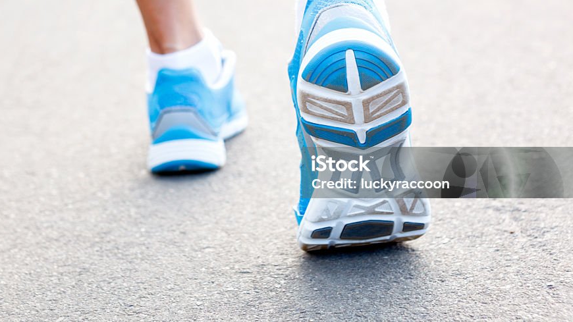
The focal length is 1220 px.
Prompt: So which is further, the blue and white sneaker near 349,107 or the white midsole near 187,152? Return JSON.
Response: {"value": "white midsole"}

